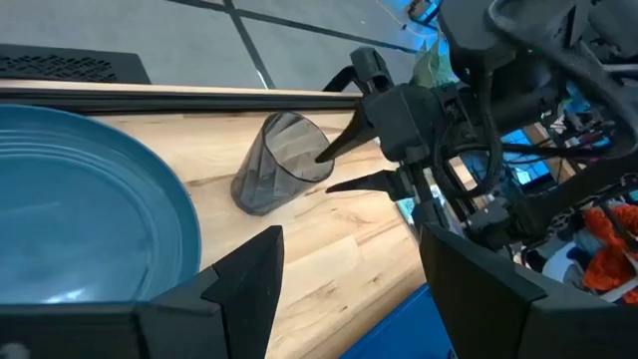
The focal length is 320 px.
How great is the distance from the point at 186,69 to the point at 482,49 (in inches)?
64.56

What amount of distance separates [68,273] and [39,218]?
0.178ft

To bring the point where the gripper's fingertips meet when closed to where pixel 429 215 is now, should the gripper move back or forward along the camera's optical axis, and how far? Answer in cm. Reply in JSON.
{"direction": "forward", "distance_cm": 15.8}

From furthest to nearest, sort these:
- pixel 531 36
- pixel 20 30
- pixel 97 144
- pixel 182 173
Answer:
pixel 20 30 → pixel 182 173 → pixel 97 144 → pixel 531 36

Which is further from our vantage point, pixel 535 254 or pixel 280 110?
pixel 535 254

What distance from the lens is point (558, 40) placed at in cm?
19.1

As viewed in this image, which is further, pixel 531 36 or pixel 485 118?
pixel 485 118

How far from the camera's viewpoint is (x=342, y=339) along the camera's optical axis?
15.35 inches

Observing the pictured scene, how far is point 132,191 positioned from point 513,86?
1.133 feet

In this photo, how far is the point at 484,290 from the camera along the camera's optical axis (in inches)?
2.77

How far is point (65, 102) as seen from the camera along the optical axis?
322mm

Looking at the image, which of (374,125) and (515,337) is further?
(374,125)

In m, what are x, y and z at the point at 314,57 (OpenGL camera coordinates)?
(-0.057, 0.926, -2.383)

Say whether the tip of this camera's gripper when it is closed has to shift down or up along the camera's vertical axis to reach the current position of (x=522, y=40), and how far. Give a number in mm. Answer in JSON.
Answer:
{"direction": "up", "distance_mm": 104}

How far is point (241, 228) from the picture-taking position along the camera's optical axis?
15.04 inches

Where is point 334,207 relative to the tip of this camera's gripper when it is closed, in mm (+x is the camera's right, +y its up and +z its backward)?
(9, -19, -384)

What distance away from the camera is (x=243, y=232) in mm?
381

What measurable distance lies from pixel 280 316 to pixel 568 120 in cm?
187.3

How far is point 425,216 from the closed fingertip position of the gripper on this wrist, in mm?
178

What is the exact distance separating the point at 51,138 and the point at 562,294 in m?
0.379

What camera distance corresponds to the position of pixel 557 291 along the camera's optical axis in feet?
0.200

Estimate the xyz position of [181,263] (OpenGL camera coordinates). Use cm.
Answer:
(-13.3, -7.7, -30.5)

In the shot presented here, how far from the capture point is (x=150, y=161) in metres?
0.324

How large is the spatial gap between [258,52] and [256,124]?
1696 mm

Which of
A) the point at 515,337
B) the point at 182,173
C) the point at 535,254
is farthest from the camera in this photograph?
the point at 535,254

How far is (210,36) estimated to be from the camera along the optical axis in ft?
5.899

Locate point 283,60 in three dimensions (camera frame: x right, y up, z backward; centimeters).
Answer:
(-25.3, 80.2, -211.3)
